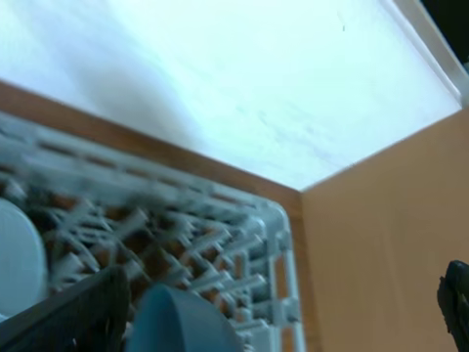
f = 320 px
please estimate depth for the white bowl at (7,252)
~22.6 centimetres.
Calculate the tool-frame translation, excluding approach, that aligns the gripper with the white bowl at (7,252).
Left by 19.6 centimetres / down by 7.4 centimetres.
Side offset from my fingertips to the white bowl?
Left by 19.6 centimetres.
